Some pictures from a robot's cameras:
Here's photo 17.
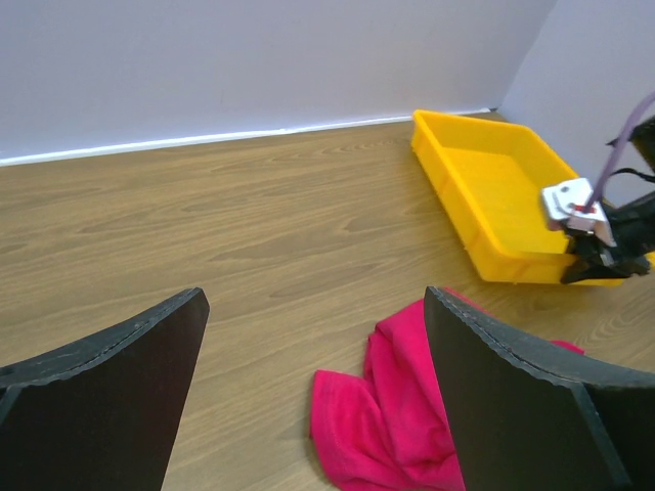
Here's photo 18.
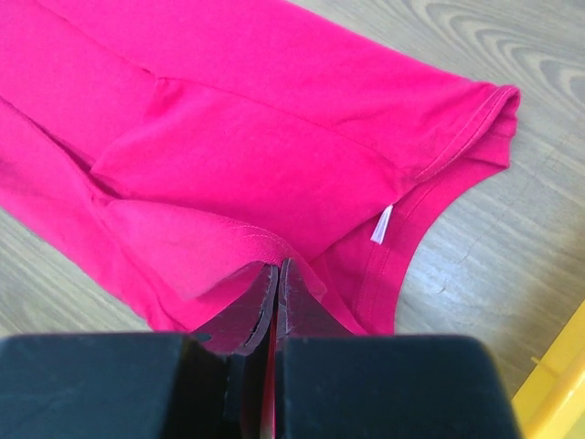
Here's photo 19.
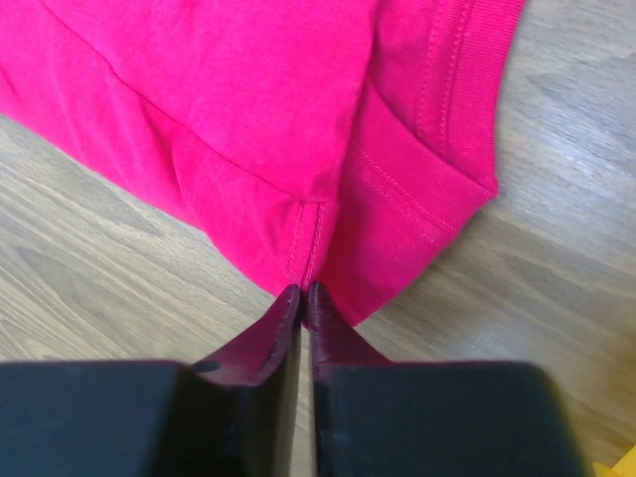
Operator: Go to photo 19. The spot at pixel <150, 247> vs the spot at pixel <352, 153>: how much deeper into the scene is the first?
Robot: 6.4 cm
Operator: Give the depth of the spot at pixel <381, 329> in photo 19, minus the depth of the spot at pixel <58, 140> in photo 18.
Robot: -14.4 cm
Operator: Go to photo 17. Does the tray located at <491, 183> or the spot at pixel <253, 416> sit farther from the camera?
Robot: The tray located at <491, 183>
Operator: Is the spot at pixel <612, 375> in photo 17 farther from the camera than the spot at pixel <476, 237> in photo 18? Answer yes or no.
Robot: No
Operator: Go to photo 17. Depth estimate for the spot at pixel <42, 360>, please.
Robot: 8.2 cm
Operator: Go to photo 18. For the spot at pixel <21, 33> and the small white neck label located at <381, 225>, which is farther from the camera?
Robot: The spot at pixel <21, 33>
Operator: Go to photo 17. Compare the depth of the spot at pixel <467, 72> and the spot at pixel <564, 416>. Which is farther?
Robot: The spot at pixel <467, 72>
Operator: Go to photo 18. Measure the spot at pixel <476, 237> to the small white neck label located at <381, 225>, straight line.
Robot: 6.7 cm
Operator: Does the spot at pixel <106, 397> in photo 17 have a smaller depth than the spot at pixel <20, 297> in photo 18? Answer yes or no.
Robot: Yes
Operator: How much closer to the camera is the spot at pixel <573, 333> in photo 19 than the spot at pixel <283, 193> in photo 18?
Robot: 12.1 cm
